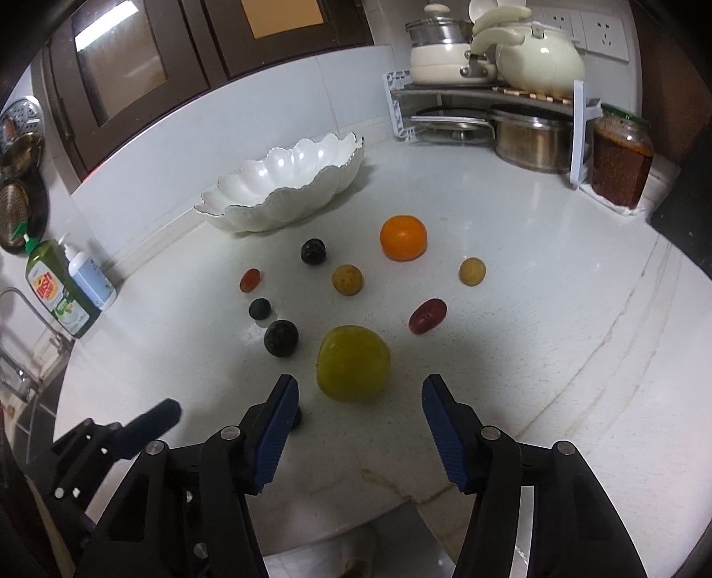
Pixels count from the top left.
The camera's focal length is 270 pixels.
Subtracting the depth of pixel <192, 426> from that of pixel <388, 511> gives -6.1 cm.
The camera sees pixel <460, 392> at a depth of 15.9 cm.
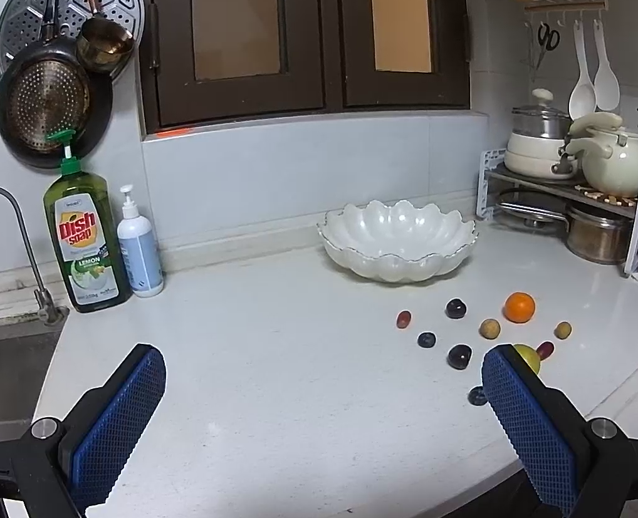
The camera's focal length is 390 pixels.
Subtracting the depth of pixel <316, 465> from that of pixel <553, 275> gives 28.3 cm.
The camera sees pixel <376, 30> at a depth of 73.8 cm.
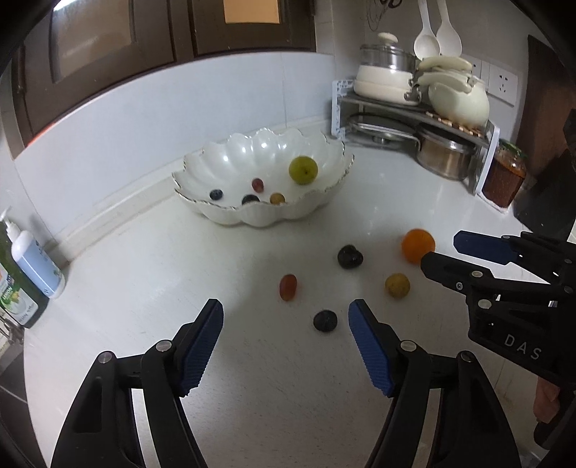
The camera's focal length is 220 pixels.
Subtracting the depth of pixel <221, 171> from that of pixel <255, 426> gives -26.1 cm.
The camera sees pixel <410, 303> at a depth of 20.7 cm.
